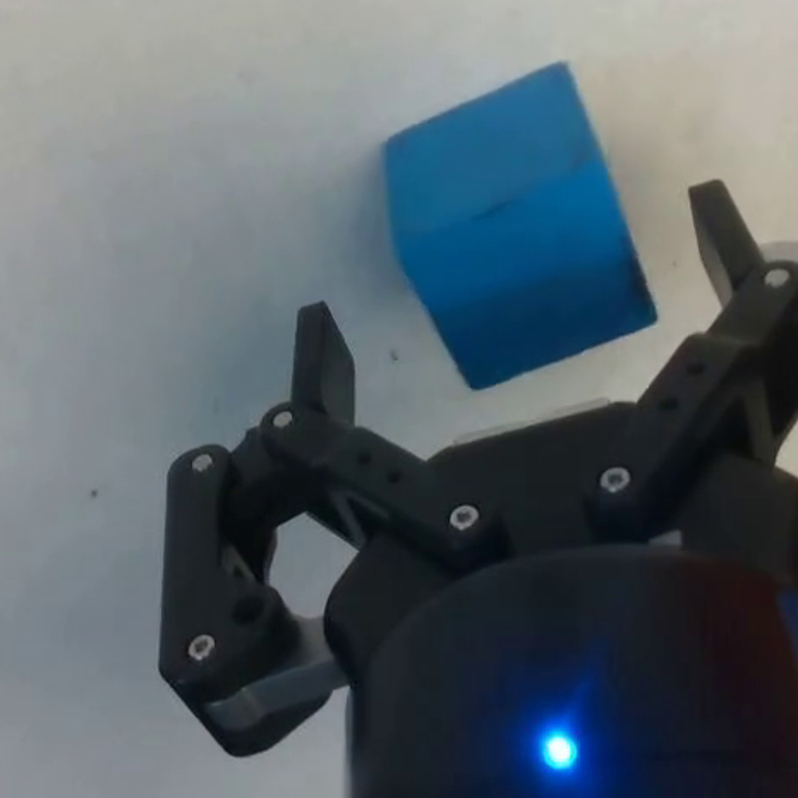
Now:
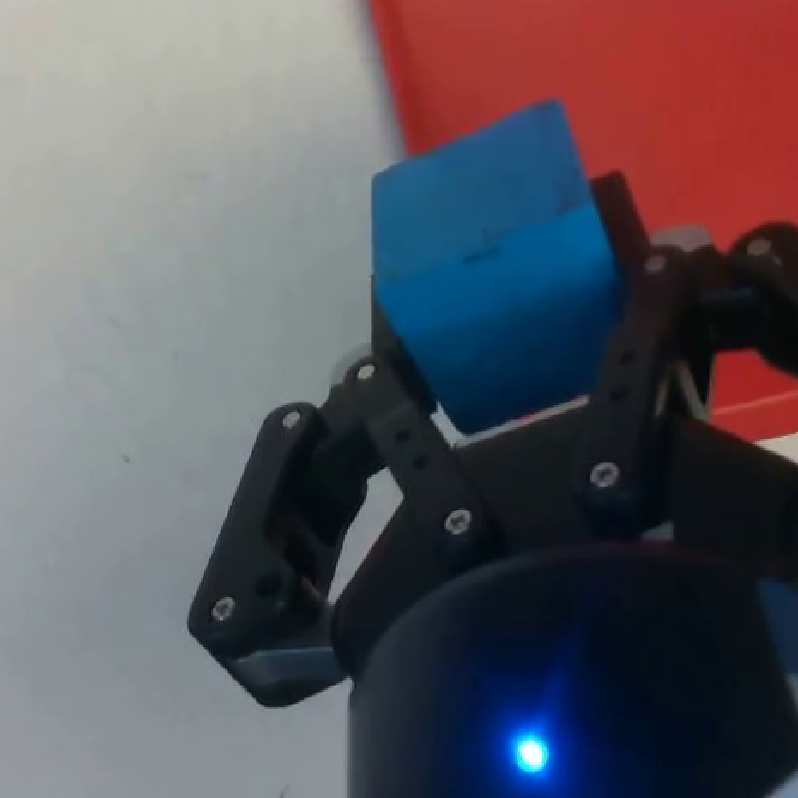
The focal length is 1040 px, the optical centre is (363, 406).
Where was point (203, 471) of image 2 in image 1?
[498, 406]
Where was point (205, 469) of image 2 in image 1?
[502, 404]
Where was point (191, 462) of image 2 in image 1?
[488, 393]
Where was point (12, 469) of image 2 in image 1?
[241, 363]
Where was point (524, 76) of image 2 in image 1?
out of view
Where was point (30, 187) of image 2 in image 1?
out of view
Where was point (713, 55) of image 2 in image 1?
out of view
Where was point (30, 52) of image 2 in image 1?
out of view
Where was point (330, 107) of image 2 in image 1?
out of view
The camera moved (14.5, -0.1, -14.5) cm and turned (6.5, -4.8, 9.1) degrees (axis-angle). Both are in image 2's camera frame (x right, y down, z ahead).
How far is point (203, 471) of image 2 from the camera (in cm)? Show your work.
In image 1: (498, 406)
Lens distortion: small
Corrected for the turn = (498, 406) rotated by (-6.5, 4.8, -9.1) degrees = (596, 496)
Shift in x = 596 − 203 = 393 px
Pixels from centre = 596 − 363 = 233 px
Depth = (focal length × move right − pixels from centre × move ahead) / shift = (1040 × 14.5 − 233 × (-14.5)) / 393 = (15080 − (-3378.5)) / 393 = 18458.5 / 393 = 47.0 cm
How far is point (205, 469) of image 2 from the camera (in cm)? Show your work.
In image 1: (502, 404)
Lens distortion: small
Corrected for the turn = (502, 404) rotated by (-6.5, 4.8, -9.1) degrees = (600, 493)
Shift in x = 600 − 205 = 395 px
Pixels from centre = 600 − 363 = 237 px
Depth = (focal length × move right − pixels from centre × move ahead) / shift = (1040 × 14.5 − 237 × (-14.5)) / 395 = (15080 − (-3436.5)) / 395 = 18516.5 / 395 = 46.9 cm
